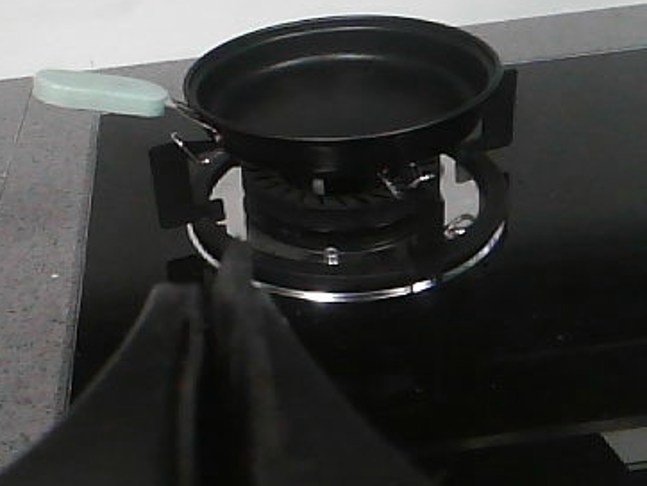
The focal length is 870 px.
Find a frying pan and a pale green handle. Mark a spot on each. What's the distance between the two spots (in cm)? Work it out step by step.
Frying pan: pixel (335, 95), depth ≈ 50.4 cm
Pale green handle: pixel (72, 90), depth ≈ 41.2 cm
Gap across the image ≈ 13.6 cm
Depth gap = 50.4 − 41.2 = 9.2 cm
Distance = √(gap across the image² + depth gap²) = √(13.6² + 9.2²) = 16.4 cm
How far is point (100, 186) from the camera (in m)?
0.561
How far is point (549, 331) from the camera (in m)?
0.397
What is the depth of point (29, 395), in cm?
40.2
